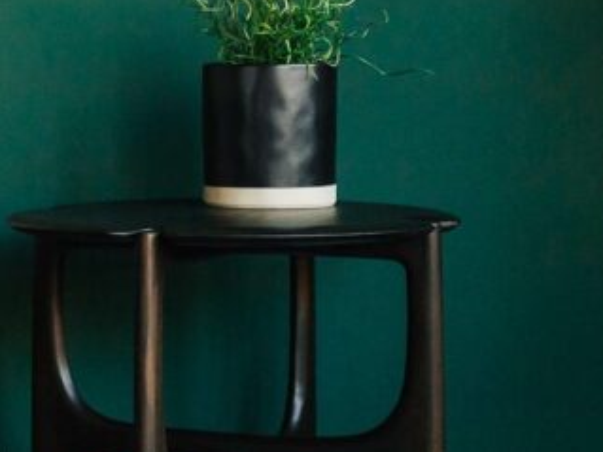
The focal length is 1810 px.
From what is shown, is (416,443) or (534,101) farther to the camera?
(534,101)

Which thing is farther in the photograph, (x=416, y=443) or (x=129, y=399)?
(x=129, y=399)

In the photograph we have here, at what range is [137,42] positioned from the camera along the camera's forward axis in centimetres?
259

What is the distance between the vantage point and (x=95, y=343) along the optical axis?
258 centimetres

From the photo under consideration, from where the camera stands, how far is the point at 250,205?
2302 mm

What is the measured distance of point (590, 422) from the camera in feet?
8.67

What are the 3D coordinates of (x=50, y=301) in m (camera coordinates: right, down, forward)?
(-0.32, 0.10, 2.31)

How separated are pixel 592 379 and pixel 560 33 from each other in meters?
0.49

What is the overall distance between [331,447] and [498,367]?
484mm

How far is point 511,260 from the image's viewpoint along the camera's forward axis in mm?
2629

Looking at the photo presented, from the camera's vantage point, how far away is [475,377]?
2.63 meters

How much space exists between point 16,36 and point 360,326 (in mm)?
644

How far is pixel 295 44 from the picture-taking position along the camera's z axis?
7.73 ft

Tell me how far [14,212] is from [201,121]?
0.30 m

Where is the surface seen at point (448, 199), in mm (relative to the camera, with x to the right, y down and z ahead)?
(207, -37, 2622)

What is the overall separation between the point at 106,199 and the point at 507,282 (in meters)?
0.58

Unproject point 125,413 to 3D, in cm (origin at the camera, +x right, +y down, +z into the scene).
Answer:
(-25, 27, 259)

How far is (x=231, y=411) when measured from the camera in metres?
2.60

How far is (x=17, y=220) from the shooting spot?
221cm

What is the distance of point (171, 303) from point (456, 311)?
1.34 feet
